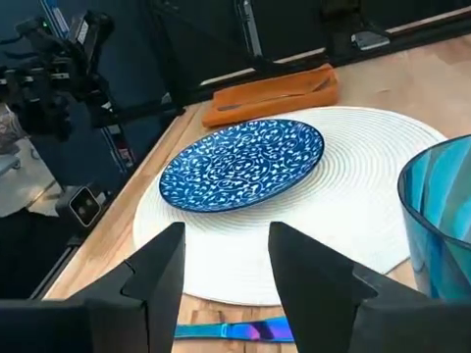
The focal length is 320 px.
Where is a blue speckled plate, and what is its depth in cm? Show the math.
Pixel: (242, 162)
Opposite edges: (160, 192), (322, 138)
Size in the image = √((322 − 160)² + (192 − 138)²) = 171 px
Physical size ≈ 20.6 cm
Depth = focal length × physical size ÷ size in the image = 320 × 20.6 ÷ 171 = 38.5 cm
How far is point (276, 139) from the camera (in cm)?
43.4
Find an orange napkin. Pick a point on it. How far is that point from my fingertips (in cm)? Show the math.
Where the fingertips would meet: pixel (226, 232), depth ≈ 10.9 cm
Orange napkin: pixel (273, 90), depth ≈ 60.0 cm
Forward = object depth − fingertip depth = 60.0 − 10.9 = 49.1 cm
Right of the fingertips ≈ 13.6 cm
Down from the fingertips ≈ -18.5 cm
Straight-line distance = √(forward² + right² + down²) = √(49.1² + 13.6² + (-18.5)²) = 54.2 cm
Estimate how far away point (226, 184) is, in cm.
38.3
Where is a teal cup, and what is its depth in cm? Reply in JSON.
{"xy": [459, 221], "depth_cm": 16.5}
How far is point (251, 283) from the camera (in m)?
0.259
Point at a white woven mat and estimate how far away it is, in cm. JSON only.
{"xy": [351, 210], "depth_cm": 29.0}
